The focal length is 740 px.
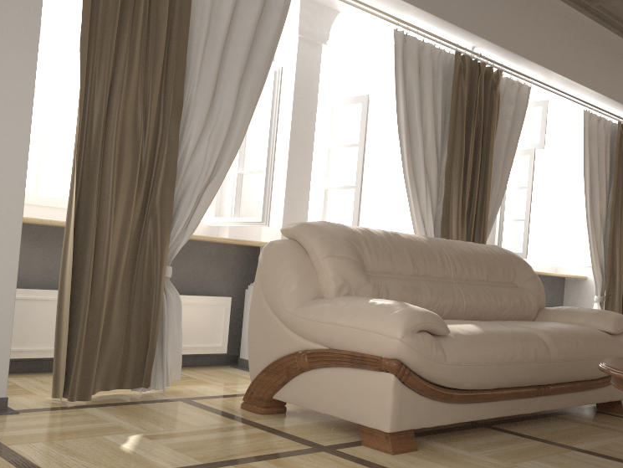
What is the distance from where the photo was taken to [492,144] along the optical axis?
5217 mm

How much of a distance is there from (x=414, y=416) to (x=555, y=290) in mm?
5009

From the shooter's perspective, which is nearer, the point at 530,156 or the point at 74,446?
the point at 74,446

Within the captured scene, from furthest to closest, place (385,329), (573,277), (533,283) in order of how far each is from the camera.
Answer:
1. (573,277)
2. (533,283)
3. (385,329)

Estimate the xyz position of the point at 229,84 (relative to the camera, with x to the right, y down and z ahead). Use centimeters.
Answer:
(-42, -77, 386)

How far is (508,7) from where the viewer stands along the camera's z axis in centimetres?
517

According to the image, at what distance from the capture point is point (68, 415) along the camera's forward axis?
3.02 m

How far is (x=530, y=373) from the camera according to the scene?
328 centimetres

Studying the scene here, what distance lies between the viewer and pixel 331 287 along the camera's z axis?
10.7 ft

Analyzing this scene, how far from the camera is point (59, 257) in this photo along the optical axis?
4052 millimetres

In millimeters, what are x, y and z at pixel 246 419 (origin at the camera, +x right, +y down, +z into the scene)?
(-278, 794, 3171)

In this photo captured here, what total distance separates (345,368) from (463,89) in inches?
106

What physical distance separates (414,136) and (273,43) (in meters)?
1.25

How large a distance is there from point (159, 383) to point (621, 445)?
218 centimetres

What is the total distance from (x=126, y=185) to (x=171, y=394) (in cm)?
103

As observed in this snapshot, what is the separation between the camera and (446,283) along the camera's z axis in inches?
150

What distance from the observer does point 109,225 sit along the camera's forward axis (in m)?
3.34

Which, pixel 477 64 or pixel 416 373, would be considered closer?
pixel 416 373

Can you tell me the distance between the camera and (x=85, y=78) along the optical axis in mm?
3338

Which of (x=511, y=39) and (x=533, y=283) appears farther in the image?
(x=511, y=39)

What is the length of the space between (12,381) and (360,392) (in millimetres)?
1821

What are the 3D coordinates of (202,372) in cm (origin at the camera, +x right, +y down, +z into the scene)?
(-63, 81, 436)

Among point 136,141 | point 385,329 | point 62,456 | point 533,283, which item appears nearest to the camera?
point 62,456
